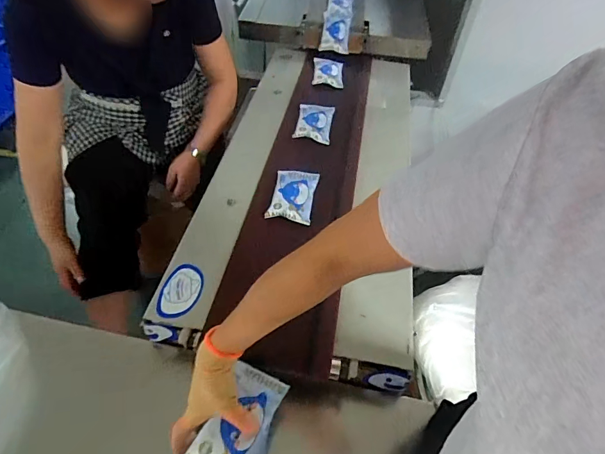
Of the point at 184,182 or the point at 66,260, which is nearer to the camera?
the point at 66,260

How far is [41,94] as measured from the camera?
0.831 m

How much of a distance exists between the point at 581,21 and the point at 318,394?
118.2 centimetres

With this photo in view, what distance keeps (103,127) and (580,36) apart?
52.34 inches

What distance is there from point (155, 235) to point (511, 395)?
3.861 feet

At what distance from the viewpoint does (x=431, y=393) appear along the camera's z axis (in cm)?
79.3

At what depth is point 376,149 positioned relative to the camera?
139.7cm

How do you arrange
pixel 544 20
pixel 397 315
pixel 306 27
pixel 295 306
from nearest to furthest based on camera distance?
pixel 295 306 < pixel 397 315 < pixel 544 20 < pixel 306 27

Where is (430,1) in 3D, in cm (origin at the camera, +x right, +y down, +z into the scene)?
(41.4, -72.9, 127.6)

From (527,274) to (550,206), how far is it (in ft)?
0.123

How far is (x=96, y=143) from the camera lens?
1038mm

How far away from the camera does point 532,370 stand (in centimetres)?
19.4

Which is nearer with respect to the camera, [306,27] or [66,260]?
[66,260]

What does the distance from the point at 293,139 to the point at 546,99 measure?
74.5 cm

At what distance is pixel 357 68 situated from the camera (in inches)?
45.63

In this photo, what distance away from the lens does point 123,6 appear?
2.794 feet

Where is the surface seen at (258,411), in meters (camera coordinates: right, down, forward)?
(-0.058, 0.245, 0.522)

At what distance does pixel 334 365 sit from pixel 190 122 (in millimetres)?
835

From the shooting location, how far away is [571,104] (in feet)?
0.617

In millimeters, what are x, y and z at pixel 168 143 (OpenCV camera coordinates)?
(-380, -238, 1120)

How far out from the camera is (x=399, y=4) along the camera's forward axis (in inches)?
48.60

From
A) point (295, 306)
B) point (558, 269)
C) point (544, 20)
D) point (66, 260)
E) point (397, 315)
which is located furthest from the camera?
point (544, 20)

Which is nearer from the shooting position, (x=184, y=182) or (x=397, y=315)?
(x=397, y=315)
